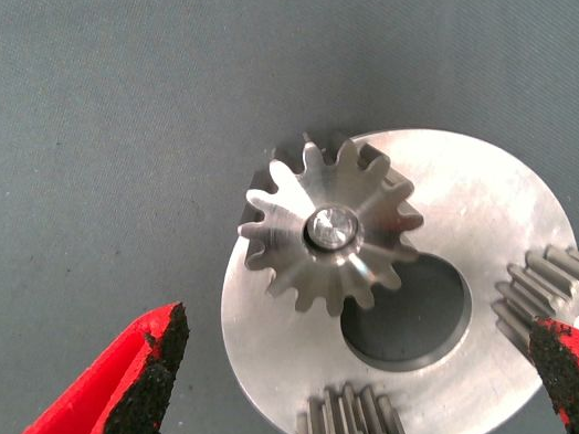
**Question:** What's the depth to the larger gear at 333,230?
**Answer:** 12.2 centimetres

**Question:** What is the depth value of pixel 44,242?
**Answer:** 15.6 centimetres

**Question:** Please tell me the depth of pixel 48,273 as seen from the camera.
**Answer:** 15.9 centimetres

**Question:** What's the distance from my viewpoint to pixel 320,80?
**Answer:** 14.4 centimetres

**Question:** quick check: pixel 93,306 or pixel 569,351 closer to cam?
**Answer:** Pixel 569,351

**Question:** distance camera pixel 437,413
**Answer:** 17.2 centimetres

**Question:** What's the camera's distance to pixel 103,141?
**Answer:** 14.8 centimetres

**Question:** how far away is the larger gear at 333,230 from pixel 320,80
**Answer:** 5.4 centimetres

